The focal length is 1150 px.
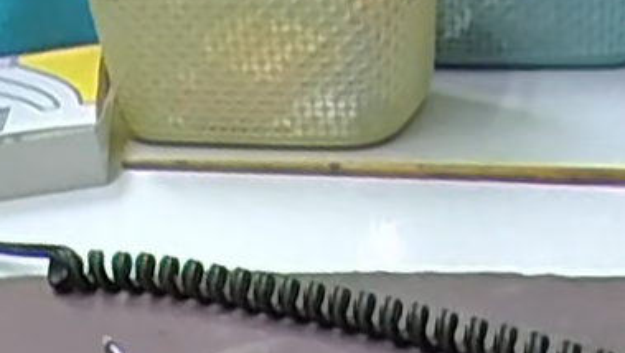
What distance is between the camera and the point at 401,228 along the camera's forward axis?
0.53m

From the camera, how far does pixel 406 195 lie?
511 mm

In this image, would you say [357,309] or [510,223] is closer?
[357,309]

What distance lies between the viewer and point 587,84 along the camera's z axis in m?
0.60

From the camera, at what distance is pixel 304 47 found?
1.675 feet

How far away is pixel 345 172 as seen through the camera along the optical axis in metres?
0.51

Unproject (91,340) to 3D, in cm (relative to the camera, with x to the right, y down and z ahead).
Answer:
(-7.5, 5.6, 38.7)

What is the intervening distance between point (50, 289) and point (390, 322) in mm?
136

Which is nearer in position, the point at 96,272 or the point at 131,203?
the point at 96,272

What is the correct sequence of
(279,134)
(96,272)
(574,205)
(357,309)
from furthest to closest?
(279,134), (574,205), (96,272), (357,309)

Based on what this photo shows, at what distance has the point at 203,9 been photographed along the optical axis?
52.0cm

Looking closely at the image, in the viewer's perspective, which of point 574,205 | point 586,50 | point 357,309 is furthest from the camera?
point 586,50

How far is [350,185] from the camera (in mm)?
514

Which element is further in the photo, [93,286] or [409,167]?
[409,167]

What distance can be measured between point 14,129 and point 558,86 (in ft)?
0.90

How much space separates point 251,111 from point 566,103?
0.16 metres

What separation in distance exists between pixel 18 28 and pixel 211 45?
0.21m

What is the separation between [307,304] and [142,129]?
0.21m

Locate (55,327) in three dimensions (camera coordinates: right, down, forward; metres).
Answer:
(-0.091, 0.054, 0.403)

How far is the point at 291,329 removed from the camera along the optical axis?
0.38 metres

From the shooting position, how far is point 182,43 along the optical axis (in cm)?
53.4

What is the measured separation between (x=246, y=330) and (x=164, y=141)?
7.92 inches

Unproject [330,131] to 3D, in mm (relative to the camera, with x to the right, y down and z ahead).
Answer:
(8, -21, 537)
